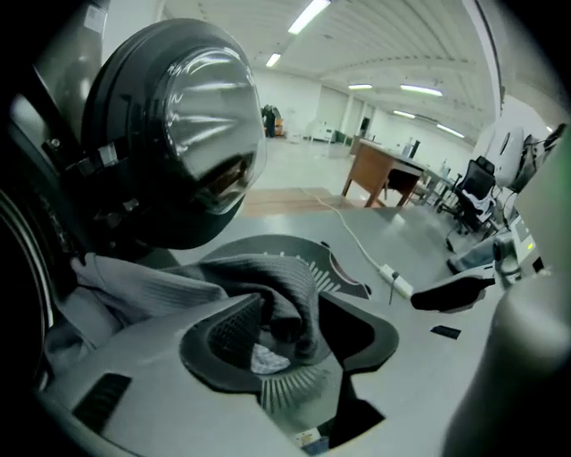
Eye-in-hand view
Between point <335, 290> and point <202, 120>, the greater distance from the camera belongs to point <335, 290>.
In the real scene, point <227, 112> and point <239, 108> are separated by 54 millimetres, point to point.
Along the camera's viewing axis, point <239, 108> is 214 millimetres out.
Along the camera's viewing axis, point <227, 112> is 180 millimetres out.
distance from point <202, 120> to point <335, 290> is roughly 401 millimetres
Point <229, 242> sits 247 millimetres from the camera.
Point <312, 205> and point <298, 175> sit about 1132 millimetres from each other.
Seen from the camera, of point <298, 175> and point <312, 205> the further one is point <298, 175>.
